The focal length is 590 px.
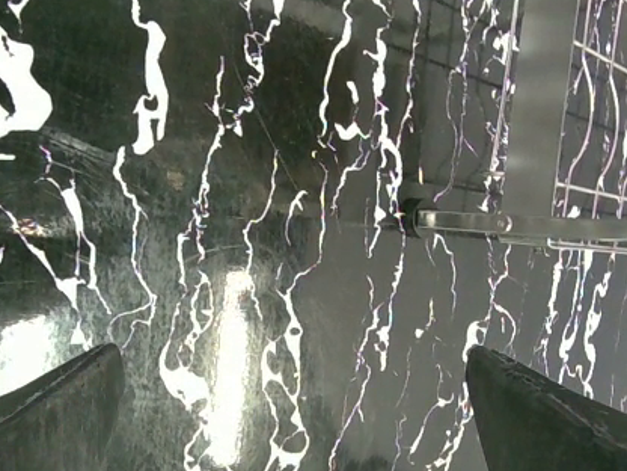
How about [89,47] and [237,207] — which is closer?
[89,47]

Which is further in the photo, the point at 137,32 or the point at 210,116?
the point at 210,116

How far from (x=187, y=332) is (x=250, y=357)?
0.124 feet

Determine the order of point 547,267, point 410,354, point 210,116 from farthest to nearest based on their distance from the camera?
point 547,267 > point 410,354 > point 210,116

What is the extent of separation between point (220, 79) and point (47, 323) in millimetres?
126

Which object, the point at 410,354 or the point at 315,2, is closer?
the point at 315,2

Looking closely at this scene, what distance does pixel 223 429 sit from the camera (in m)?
0.277

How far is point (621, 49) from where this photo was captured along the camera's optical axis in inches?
19.28

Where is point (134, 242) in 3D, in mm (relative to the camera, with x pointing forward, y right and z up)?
(243, -74, -3)

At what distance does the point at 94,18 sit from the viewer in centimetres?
22.7

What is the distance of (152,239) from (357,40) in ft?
0.493

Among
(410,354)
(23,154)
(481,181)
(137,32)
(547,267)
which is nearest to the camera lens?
(23,154)

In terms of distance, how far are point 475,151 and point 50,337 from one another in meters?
0.274

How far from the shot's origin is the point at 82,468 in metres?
0.116

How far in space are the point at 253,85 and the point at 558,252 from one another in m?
0.297

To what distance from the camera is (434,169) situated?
0.358 m

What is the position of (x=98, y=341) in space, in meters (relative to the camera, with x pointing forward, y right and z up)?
(0.236, -0.088, -0.044)

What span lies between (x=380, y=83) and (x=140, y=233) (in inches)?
6.14

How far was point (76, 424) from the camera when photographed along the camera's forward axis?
11.4 centimetres

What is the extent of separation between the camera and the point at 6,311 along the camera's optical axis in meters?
0.214

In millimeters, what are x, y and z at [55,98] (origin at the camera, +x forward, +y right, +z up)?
(220, -96, 50)

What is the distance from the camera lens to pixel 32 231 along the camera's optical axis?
0.218 metres

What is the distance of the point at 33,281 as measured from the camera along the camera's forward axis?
21.9cm
